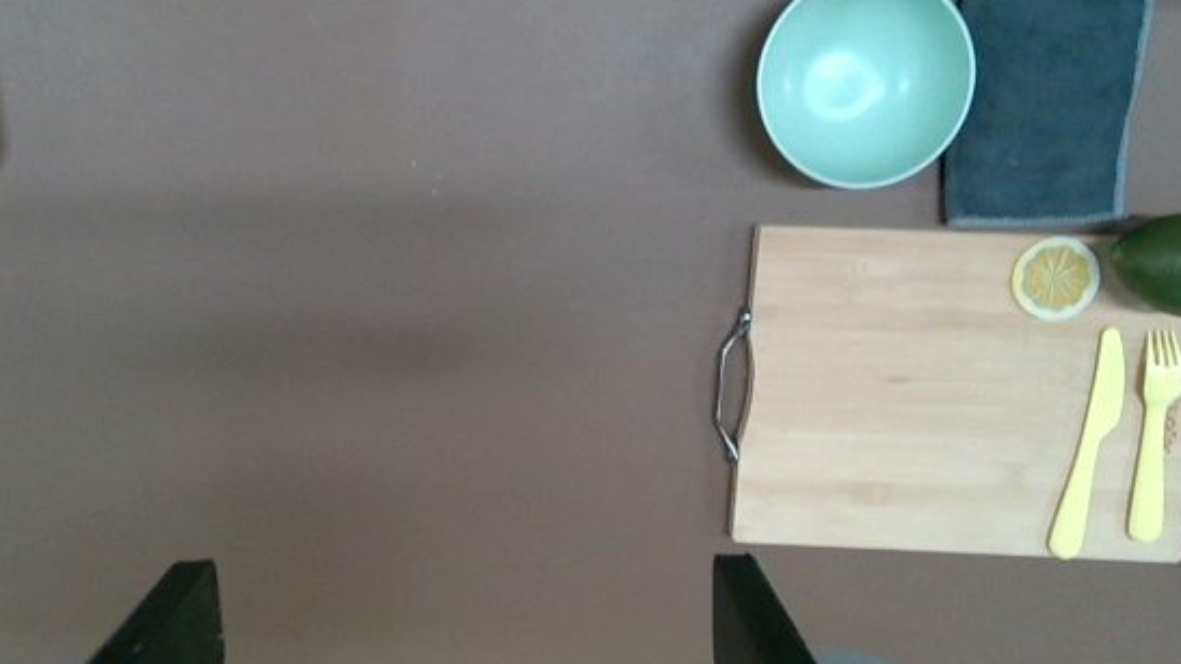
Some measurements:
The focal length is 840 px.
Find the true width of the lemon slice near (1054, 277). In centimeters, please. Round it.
~6 centimeters
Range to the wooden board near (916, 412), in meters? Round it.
~0.59 meters
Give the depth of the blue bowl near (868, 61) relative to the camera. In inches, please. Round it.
~22 inches
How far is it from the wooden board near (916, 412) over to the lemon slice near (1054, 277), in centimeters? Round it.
~13 centimeters
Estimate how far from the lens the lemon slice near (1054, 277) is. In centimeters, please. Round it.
~57 centimeters
